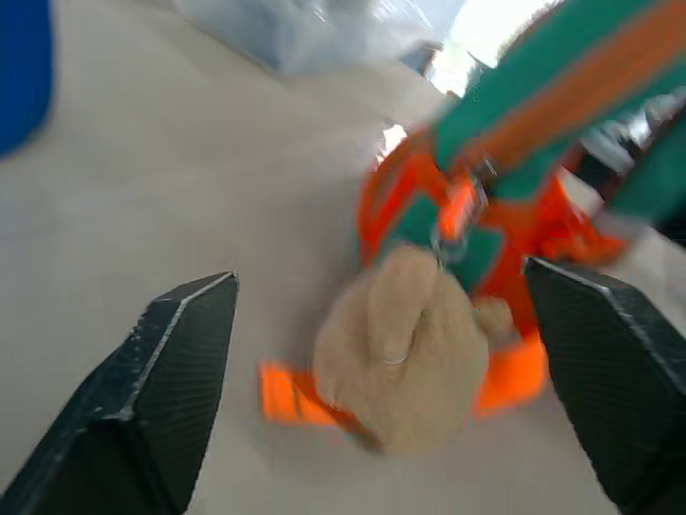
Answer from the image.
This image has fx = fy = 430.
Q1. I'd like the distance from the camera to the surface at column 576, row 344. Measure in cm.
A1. Roughly 8 centimeters from the viewpoint.

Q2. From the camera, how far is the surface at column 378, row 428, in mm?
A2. 170 millimeters, roughly.

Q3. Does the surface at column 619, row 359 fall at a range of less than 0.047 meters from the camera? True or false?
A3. false

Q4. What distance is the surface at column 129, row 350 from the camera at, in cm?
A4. Approximately 6 centimeters.

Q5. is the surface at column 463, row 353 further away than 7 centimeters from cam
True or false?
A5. true

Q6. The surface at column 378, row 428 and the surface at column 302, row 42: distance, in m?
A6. I'd say 0.44 meters.

